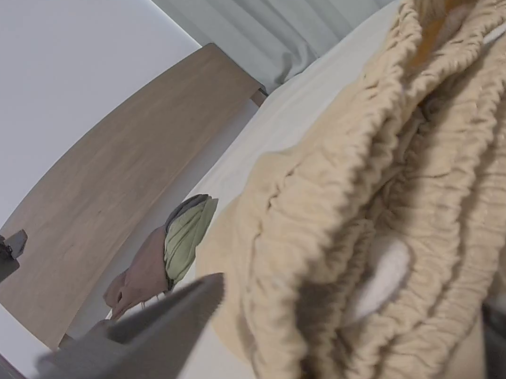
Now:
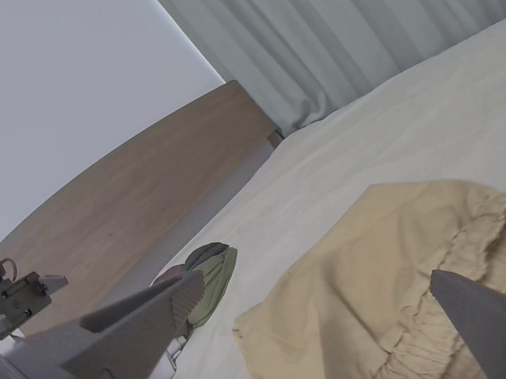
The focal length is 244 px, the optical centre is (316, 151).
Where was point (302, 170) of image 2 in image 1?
[283, 112]
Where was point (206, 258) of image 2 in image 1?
[185, 210]
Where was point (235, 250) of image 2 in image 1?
[216, 200]
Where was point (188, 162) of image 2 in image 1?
[170, 129]
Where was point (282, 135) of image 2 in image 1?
[265, 92]
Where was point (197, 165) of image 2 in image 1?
[181, 131]
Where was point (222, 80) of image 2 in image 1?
[199, 44]
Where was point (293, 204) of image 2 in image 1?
[272, 142]
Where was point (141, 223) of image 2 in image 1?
[129, 196]
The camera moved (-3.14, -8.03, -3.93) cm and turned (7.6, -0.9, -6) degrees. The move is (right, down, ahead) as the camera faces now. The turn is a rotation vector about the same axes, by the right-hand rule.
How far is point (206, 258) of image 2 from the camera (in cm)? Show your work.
In image 1: (185, 210)
Lens distortion: too large to triangulate
Depth by eye ~ 46.7 cm
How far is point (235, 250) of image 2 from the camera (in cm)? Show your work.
In image 1: (216, 200)
Lens distortion: too large to triangulate
Depth by eye ~ 50.9 cm
